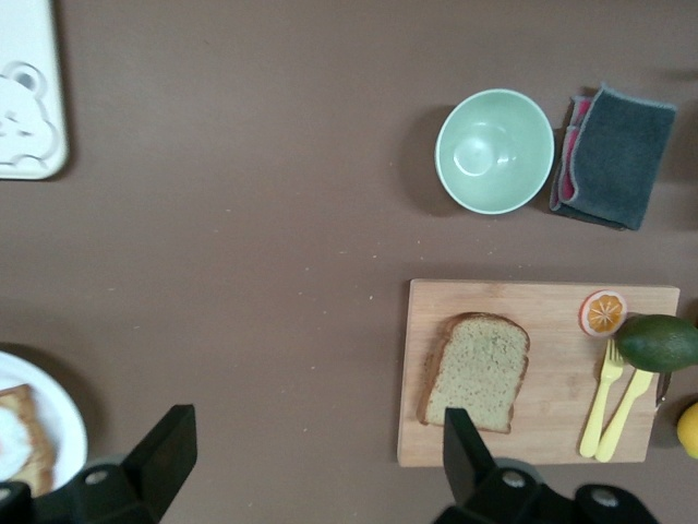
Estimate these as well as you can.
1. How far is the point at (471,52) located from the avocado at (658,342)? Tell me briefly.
Close to 37 centimeters.
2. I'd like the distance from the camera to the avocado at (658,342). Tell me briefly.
That's 45 centimeters.
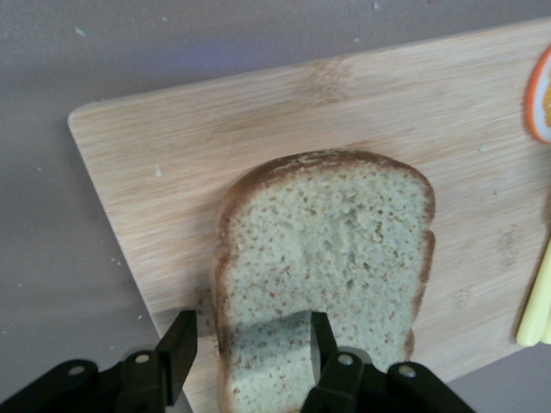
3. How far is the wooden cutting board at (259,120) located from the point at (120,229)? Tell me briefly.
Close to 7 centimeters.
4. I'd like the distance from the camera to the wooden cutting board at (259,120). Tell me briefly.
That's 13 centimeters.
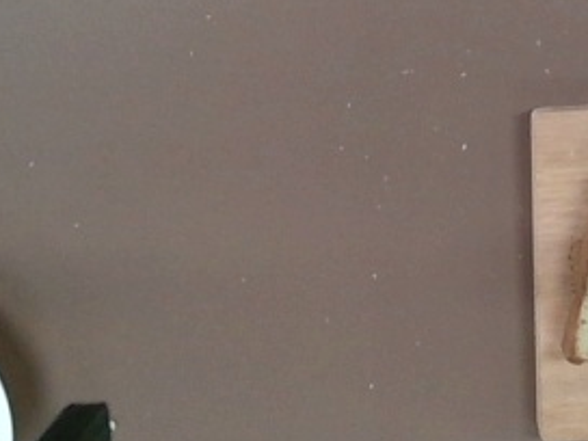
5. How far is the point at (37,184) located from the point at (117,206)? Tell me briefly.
Close to 6 centimeters.
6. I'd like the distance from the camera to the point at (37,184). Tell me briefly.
That's 59 centimeters.
